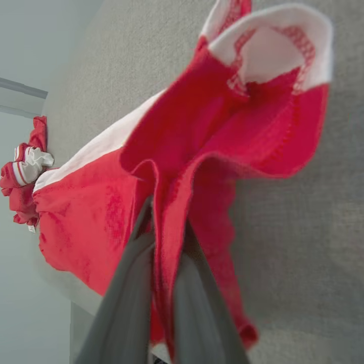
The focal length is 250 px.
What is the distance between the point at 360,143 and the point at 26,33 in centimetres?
94.4

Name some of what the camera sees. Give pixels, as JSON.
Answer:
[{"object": "red cloth", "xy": [194, 167]}]

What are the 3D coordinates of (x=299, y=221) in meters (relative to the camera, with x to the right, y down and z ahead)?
(0.047, 0.016, 0.106)

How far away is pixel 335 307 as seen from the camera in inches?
3.79

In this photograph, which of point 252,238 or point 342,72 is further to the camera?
point 252,238

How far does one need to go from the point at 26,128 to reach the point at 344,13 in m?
1.150

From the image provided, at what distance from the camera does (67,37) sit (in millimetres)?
754

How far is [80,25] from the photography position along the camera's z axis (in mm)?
717

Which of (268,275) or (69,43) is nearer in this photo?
(268,275)

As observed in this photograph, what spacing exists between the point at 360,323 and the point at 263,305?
37 mm

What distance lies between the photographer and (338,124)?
0.094m

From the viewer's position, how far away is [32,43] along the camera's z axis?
75.6 centimetres

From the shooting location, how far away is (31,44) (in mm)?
758

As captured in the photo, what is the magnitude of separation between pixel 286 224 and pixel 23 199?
1.562 feet

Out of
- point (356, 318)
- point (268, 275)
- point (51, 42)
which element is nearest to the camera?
point (356, 318)

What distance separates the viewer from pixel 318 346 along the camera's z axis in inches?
3.98

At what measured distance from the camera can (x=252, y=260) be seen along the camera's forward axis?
12.1 cm

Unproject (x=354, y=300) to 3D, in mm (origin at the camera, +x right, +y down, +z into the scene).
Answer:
(60, 41, 92)
